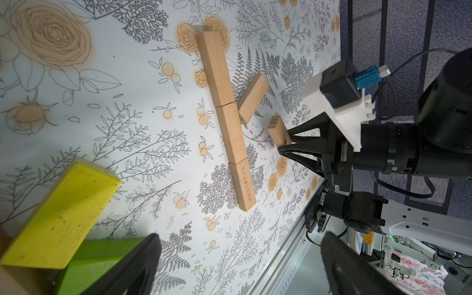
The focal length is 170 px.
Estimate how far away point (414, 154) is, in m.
0.18
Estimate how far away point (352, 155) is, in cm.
19.6
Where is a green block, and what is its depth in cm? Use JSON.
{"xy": [99, 254], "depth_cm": 12.3}
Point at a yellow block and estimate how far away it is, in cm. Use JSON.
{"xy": [46, 243], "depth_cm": 9.9}
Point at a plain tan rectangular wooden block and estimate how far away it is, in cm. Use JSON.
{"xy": [249, 100], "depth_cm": 23.4}
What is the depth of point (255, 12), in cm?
24.5
